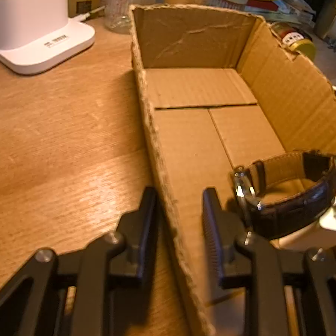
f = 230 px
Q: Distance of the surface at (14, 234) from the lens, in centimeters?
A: Estimated at 10.7 cm.
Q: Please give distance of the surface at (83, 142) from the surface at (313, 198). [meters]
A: My estimate is 0.141 m.
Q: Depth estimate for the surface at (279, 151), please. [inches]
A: I'd say 6.9 in.
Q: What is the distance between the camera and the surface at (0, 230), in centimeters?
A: Looks like 10.5 cm.
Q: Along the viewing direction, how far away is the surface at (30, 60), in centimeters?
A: 16.5 cm or so.
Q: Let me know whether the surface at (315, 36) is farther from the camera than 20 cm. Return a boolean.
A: True
